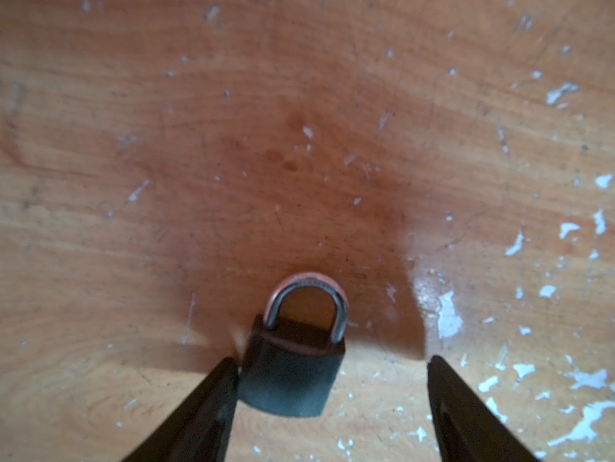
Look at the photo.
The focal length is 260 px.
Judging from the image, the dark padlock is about 4.7 cm long.
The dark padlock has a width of 3.1 cm.
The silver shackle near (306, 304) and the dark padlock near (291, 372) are 2.0 cm apart.
